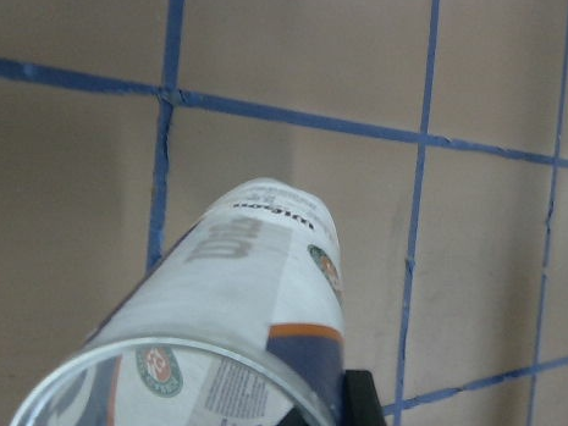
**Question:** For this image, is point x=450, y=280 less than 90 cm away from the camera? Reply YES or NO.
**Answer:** YES

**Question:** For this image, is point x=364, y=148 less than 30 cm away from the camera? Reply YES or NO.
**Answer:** NO

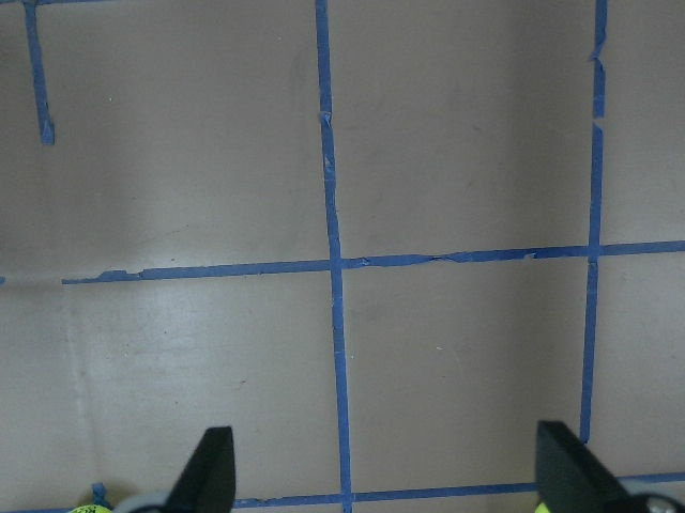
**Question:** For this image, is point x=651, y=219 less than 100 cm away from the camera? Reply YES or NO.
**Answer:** YES

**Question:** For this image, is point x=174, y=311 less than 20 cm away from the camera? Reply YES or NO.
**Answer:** NO

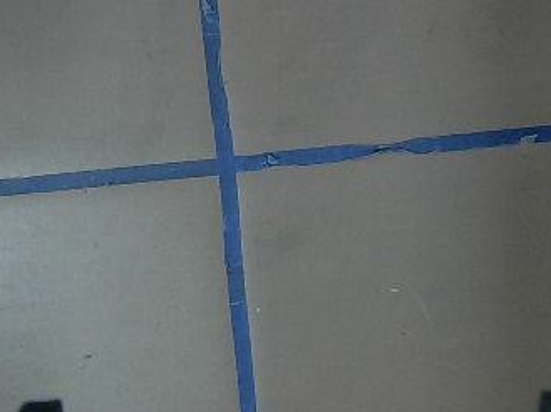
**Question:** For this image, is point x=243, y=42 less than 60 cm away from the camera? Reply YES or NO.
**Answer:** YES

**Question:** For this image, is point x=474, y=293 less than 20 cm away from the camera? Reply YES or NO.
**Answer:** NO

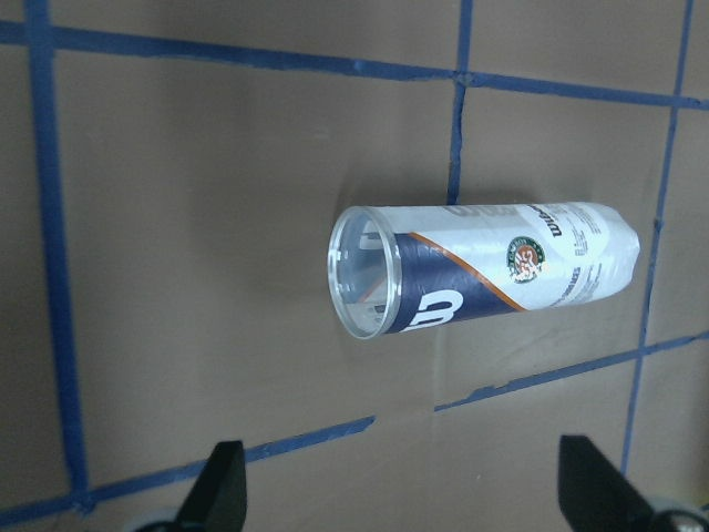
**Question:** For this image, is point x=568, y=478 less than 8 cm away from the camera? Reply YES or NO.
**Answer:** NO

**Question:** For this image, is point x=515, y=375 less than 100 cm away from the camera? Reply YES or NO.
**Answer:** YES

